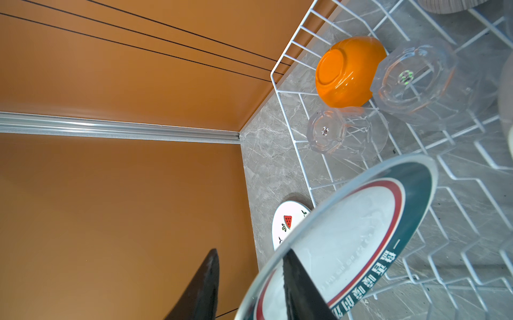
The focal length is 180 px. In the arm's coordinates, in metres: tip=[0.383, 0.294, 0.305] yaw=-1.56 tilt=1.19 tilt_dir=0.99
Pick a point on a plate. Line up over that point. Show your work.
Plate: pixel (350, 239)
Where the gripper would land: (329, 237)
Error right in the picture ~ -0.012 m, after correcting for the viewing angle (in raw pixels, the point is right of the landing spot)
Error up in the picture ~ -0.010 m
Picture right, in the arm's axes = (cos(yaw), sin(yaw)) = (cos(-1.56), sin(-1.56)) = (0.011, -1.000)
Picture up, in the arm's axes = (-sin(yaw), cos(yaw)) = (1.000, 0.011)
Move = error right * picture right + error up * picture up = -0.012 * (0.011, -1.000) + (-0.010) * (1.000, 0.011) = (-0.010, 0.012) m
Target = tip + move = (0.383, 0.294) + (-0.010, 0.012) = (0.373, 0.306) m
Length of the move = sqrt((-0.010)**2 + 0.012**2) = 0.016 m
Lined up before the move (within 0.02 m)? 0.016 < 0.02, so yes
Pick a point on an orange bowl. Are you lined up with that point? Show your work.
Orange bowl: pixel (348, 64)
Where the gripper would land: (329, 237)
Error right in the picture ~ -0.080 m, after correcting for the viewing angle (in raw pixels, the point is right of the landing spot)
Error up in the picture ~ 0.192 m
Picture right, in the arm's axes = (cos(yaw), sin(yaw)) = (cos(-1.56), sin(-1.56)) = (0.011, -1.000)
Picture up, in the arm's axes = (-sin(yaw), cos(yaw)) = (1.000, 0.011)
Move = error right * picture right + error up * picture up = -0.080 * (0.011, -1.000) + 0.192 * (1.000, 0.011) = (0.191, 0.082) m
Target = tip + move = (0.383, 0.294) + (0.191, 0.082) = (0.574, 0.376) m
Length of the move = sqrt(0.191**2 + 0.082**2) = 0.208 m
Lined up (within 0.02 m)? 0.208 >= 0.02, so no
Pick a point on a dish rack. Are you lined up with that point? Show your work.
Dish rack: pixel (447, 279)
Where the gripper would land: (329, 237)
Error right in the picture ~ -0.016 m, after correcting for the viewing angle (in raw pixels, the point is right of the landing spot)
Error up in the picture ~ -0.087 m
Picture right, in the arm's axes = (cos(yaw), sin(yaw)) = (cos(-1.56), sin(-1.56)) = (0.011, -1.000)
Picture up, in the arm's axes = (-sin(yaw), cos(yaw)) = (1.000, 0.011)
Move = error right * picture right + error up * picture up = -0.016 * (0.011, -1.000) + (-0.087) * (1.000, 0.011) = (-0.087, 0.015) m
Target = tip + move = (0.383, 0.294) + (-0.087, 0.015) = (0.296, 0.309) m
Length of the move = sqrt((-0.087)**2 + 0.015**2) = 0.088 m
Lined up (within 0.02 m)? 0.088 >= 0.02, so no
